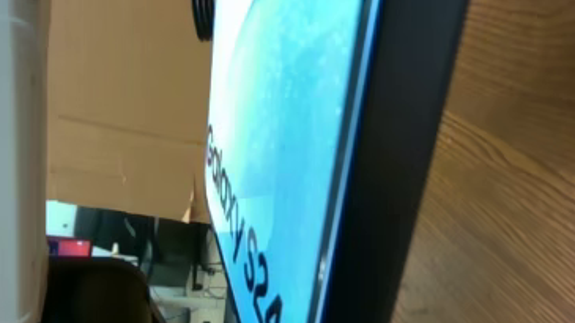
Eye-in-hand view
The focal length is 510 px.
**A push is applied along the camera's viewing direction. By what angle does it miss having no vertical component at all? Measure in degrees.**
23

